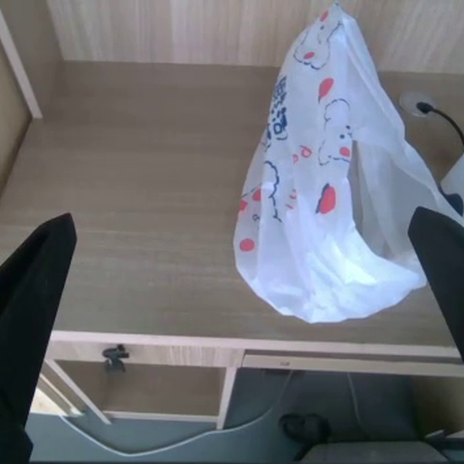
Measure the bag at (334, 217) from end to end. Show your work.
Physical size: about 26.5 cm
Opposite edges: (272, 100), (383, 308)
Size in the image = sqrt((383 - 272)^2 + (308 - 100)^2) = 236 px
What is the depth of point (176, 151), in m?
0.613
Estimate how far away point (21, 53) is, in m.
0.569
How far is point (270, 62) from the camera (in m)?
0.710
